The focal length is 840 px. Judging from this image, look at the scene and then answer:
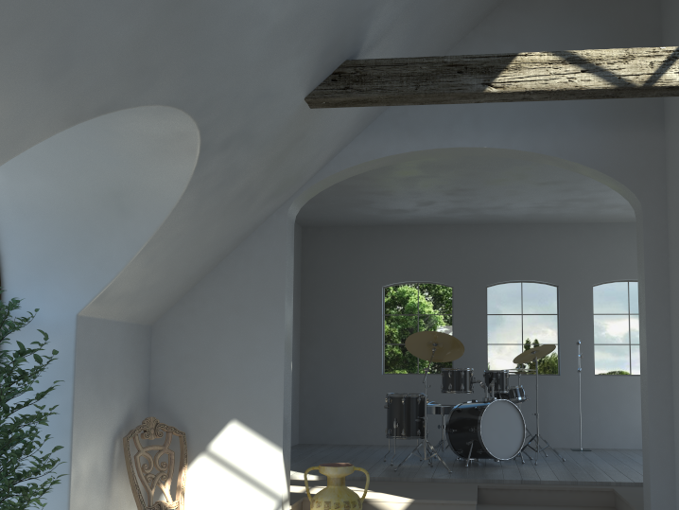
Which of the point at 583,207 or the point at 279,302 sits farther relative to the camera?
the point at 583,207

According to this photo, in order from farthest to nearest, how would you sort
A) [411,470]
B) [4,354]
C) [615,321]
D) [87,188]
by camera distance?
[615,321]
[411,470]
[87,188]
[4,354]

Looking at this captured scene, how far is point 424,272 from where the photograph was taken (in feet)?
36.9

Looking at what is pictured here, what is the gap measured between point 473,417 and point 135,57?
6.05 metres

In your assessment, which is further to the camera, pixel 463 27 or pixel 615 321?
pixel 615 321

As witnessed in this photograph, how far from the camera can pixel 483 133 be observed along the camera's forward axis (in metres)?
6.12

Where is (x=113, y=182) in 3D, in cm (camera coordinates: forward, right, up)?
(491, -130, 42)

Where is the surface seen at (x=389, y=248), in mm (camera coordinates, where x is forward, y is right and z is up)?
(11371, 676, 88)

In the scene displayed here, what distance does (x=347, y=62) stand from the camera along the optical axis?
16.6ft

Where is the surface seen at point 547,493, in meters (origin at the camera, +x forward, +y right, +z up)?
(7.25, 1.83, -2.10)

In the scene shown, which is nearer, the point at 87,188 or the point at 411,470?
the point at 87,188

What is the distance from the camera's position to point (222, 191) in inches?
209

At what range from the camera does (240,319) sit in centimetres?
624

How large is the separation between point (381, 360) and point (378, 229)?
1771 millimetres

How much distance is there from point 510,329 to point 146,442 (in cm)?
611

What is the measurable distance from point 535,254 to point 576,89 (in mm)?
6410

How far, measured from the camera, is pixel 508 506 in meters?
7.16

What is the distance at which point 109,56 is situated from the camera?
3.41 metres

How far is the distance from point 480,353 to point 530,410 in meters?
0.97

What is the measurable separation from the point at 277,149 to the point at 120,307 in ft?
4.85

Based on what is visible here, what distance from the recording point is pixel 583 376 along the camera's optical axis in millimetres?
10706

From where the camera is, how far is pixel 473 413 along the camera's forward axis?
8.62 meters

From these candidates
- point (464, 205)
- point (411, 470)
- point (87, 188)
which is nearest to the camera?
point (87, 188)
